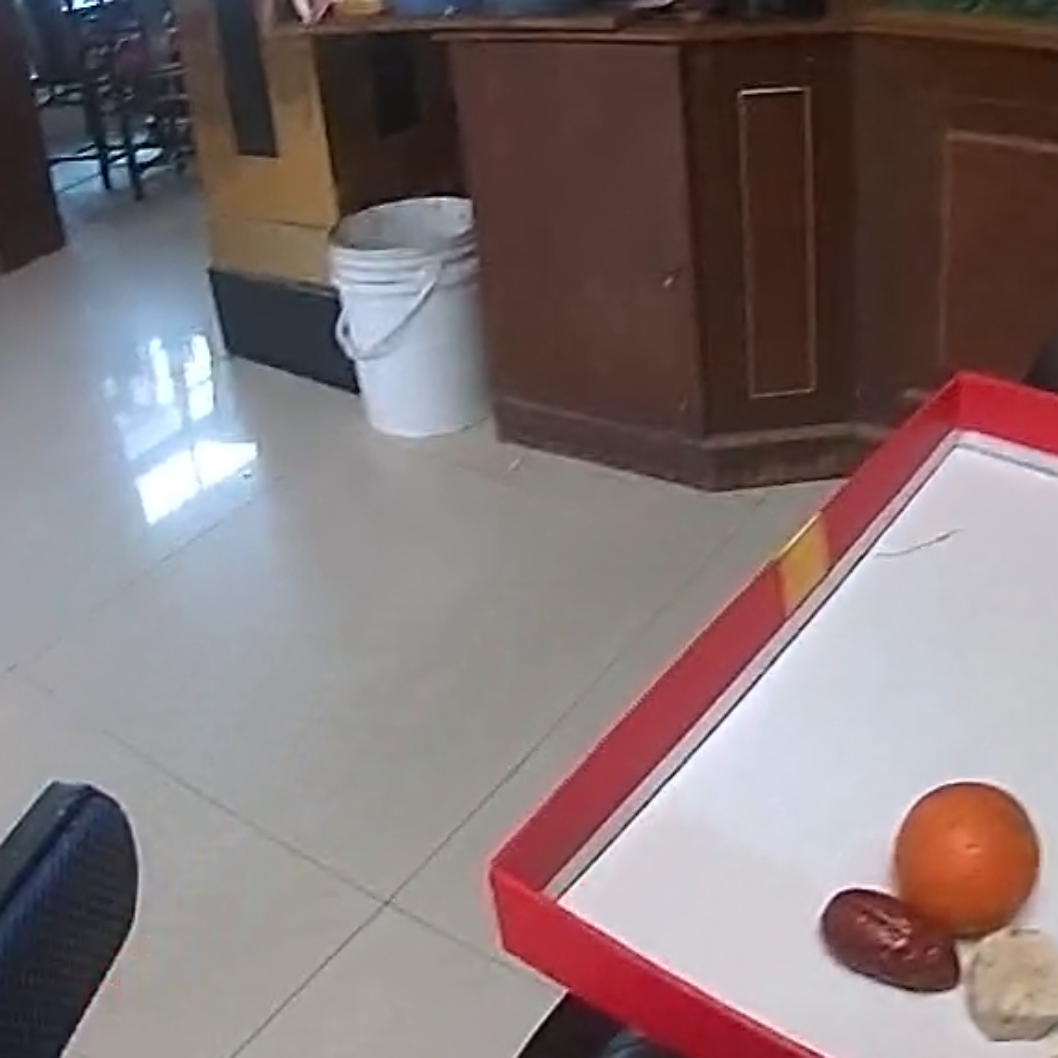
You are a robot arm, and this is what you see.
Prompt: Given that the red-rimmed white tray located at [1051, 599] won't move, must the white bucket located at [403, 265] go left or right to reach it?
Response: Right.

Prompt: If the white bucket located at [403, 265] were picked up and set down at the date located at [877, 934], which way would it have moved across the image: left or right?
Response: Right.

Prompt: i need to know: does the white bucket located at [403, 265] go farther from the camera or closer to the camera when it's moved to the red-rimmed white tray located at [1051, 599]?
Response: Closer.

Prompt: Relative to where the date is, is the red-rimmed white tray located at [1051, 599] farther from the lens or closer to it?
Response: Farther.

Prompt: Direction in the image for moving the red-rimmed white tray located at [1051, 599] to the white bucket located at [403, 265]? Answer up or down.
Response: Up.

Prompt: For reaching the date, does the white bucket located at [403, 265] go up or down in the picture?
Response: Down.

